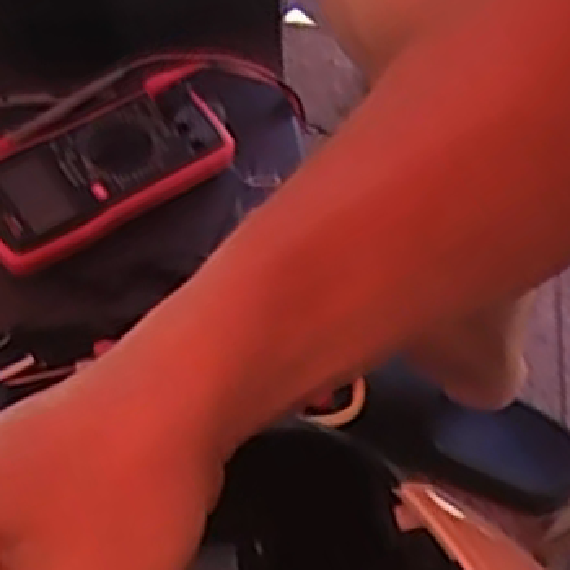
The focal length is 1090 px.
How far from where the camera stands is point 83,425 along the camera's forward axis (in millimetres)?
271

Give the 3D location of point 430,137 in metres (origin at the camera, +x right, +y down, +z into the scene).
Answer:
(0.042, -0.043, 0.322)

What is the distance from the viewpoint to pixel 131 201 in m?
0.724

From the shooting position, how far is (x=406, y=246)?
12.51 inches

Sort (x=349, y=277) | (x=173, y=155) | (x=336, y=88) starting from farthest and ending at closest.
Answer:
(x=336, y=88), (x=173, y=155), (x=349, y=277)

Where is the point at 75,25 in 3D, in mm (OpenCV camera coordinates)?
(-195, -243, 1006)

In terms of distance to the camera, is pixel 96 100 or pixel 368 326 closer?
pixel 368 326

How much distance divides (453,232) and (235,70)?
20.28 inches

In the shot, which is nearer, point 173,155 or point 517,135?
point 517,135

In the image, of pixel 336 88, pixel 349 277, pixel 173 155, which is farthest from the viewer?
pixel 336 88

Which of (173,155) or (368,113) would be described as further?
(173,155)

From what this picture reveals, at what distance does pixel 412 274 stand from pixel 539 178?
51 millimetres

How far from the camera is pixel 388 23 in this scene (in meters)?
0.475

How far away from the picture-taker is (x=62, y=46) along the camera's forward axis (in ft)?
3.362

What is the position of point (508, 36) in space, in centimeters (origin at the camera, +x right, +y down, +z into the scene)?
(6.6, -7.3, 32.9)

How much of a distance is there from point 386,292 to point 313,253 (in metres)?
0.025

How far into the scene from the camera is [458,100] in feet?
1.068

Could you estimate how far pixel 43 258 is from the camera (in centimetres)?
69.2

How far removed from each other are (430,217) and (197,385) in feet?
0.288

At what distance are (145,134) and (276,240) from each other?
1.530 ft

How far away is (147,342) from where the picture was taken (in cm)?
28.8

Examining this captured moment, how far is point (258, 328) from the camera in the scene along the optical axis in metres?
0.294
